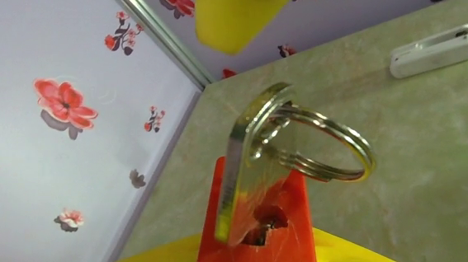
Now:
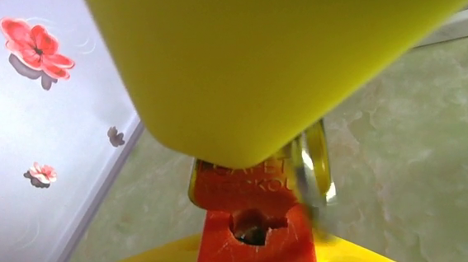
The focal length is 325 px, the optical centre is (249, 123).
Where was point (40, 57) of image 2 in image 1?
[67, 110]
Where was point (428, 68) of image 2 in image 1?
[424, 95]
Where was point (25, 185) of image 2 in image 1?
[55, 230]
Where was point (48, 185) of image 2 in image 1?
[76, 229]
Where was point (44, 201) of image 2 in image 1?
[72, 245]
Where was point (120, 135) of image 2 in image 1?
[141, 177]
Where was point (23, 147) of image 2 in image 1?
[53, 194]
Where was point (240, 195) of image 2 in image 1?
moved
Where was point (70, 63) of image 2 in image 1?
[93, 113]
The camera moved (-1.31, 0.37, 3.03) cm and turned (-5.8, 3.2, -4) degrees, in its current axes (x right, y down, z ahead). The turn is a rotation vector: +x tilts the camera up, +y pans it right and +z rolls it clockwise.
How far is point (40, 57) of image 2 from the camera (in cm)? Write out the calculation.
Match in image 1: (67, 110)
Lens distortion: small
Without the rotation = (67, 110) rotated by (5.8, -3.2, 4) degrees = (43, 62)
Shift in y = 62 − 57 = 5 px, too small to triangulate
Depth by eye ≈ 53.0 cm
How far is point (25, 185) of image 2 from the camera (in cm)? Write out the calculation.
Match in image 1: (55, 230)
Lens distortion: small
Without the rotation = (55, 230) rotated by (5.8, -3.2, 4) degrees = (29, 183)
Shift in x = 29 − 25 = 4 px, too small to triangulate
Depth by eye ≈ 49.7 cm
